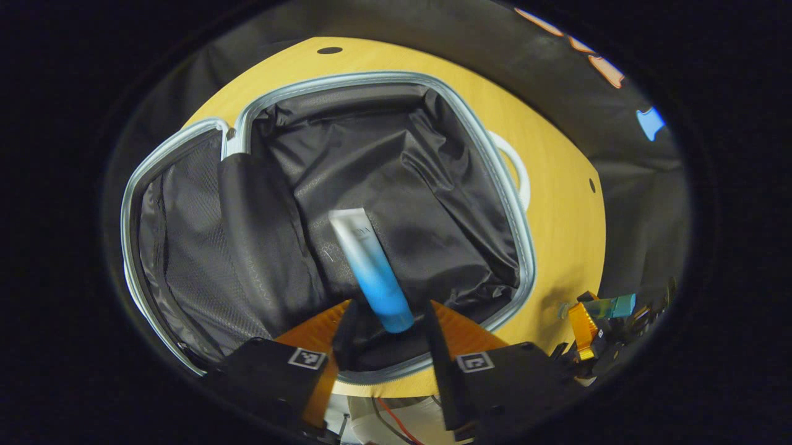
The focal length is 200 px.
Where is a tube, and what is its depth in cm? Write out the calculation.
Pixel: (371, 266)
Endpoints: (355, 277), (388, 262)
Span in the image = sqrt((388 - 355)^2 + (277 - 262)^2) = 36 px
Actual span: about 3.2 cm
Distance from the camera = focal length * actual span / span in the image = 200 * 3.2 / 36 = 17.8 cm
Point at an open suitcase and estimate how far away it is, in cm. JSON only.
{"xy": [433, 99], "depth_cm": 19.1}
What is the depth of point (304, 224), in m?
0.17
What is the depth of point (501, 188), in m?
0.17
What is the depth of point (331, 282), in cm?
17.0
